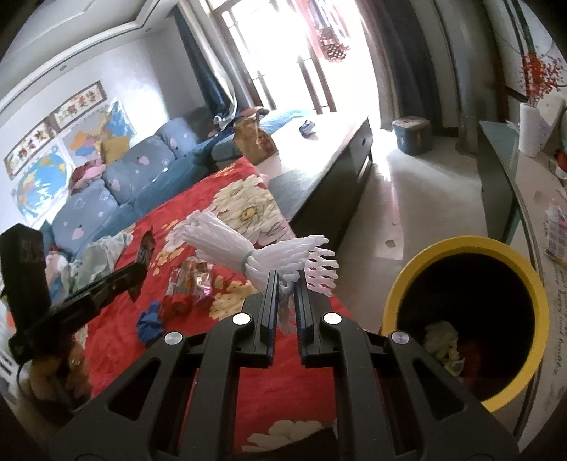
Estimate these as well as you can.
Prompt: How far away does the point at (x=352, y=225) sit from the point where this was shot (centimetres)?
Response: 114.3 centimetres

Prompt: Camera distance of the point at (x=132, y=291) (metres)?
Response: 0.167 metres

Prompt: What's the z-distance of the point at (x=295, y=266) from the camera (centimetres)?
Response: 12.0 centimetres

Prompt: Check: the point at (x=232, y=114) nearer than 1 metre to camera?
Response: no

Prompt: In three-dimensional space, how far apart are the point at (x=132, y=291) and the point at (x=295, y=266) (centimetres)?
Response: 16.5 centimetres

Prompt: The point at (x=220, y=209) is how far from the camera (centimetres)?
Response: 49.9 centimetres

